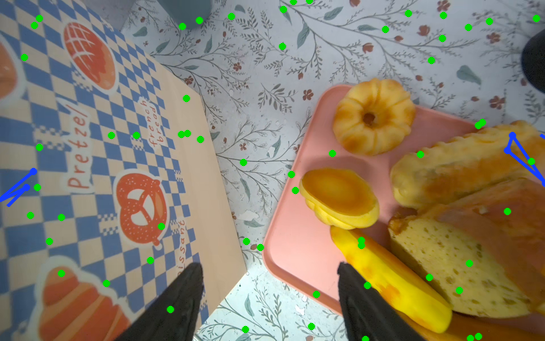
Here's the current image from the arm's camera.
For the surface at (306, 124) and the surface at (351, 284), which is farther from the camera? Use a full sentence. Between the surface at (306, 124) and the surface at (351, 284), the one lying at greater depth is the surface at (306, 124).
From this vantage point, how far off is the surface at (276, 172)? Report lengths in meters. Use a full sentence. The distance from the camera to the surface at (276, 172) is 0.287 metres.
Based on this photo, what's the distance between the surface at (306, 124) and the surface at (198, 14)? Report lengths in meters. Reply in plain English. Straight-line distance, the surface at (306, 124) to the surface at (198, 14): 0.252 metres.
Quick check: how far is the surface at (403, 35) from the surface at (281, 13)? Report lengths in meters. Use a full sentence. A straight line from the surface at (403, 35) to the surface at (281, 13) would be 0.185 metres long.
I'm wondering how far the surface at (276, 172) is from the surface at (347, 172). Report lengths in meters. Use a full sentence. Between the surface at (347, 172) and the surface at (276, 172), the distance is 0.101 metres.
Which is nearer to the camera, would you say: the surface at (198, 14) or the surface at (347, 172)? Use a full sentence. Depth-wise, of the surface at (198, 14) and the surface at (347, 172), the nearer is the surface at (347, 172).
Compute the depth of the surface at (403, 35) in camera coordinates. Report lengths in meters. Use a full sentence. The picture puts the surface at (403, 35) at a depth of 0.270 metres.
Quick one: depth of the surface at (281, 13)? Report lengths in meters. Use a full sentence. From the viewpoint of this photo, the surface at (281, 13) is 0.311 metres away.
